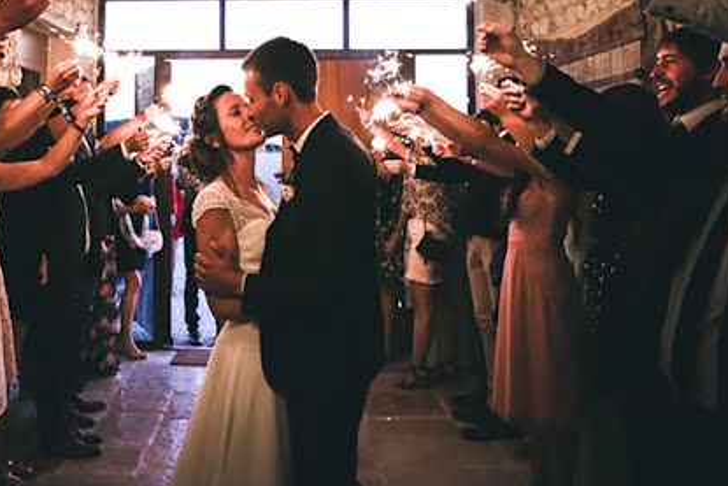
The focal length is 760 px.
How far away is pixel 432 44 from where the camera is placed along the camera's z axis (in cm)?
878

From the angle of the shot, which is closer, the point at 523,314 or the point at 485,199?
the point at 523,314

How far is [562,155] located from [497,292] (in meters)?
2.12

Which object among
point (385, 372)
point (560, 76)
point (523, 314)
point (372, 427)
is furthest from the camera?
point (385, 372)

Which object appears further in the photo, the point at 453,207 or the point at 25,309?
the point at 453,207

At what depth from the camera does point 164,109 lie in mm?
5155

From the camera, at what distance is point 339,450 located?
241cm

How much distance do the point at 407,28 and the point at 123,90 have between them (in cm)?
335

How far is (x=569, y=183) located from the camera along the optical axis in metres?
3.84

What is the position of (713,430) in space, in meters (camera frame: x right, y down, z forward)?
(0.84, 0.45, 2.17)

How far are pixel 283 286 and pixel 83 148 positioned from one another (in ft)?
9.79

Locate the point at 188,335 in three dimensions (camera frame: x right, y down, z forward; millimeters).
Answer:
(-1710, 880, 7366)

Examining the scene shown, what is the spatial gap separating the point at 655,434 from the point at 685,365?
0.49 meters

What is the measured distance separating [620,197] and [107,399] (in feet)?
13.0

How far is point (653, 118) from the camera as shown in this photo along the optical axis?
2699 mm

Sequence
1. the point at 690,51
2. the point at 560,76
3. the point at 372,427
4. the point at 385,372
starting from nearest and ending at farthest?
the point at 560,76 → the point at 690,51 → the point at 372,427 → the point at 385,372

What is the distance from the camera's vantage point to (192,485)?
8.35 ft

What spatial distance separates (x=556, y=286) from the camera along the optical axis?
394 centimetres

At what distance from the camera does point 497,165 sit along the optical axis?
3.81 m

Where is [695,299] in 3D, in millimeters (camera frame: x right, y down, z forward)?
(848, 128, 2225)

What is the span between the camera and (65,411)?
14.4ft

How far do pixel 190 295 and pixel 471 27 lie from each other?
14.6ft
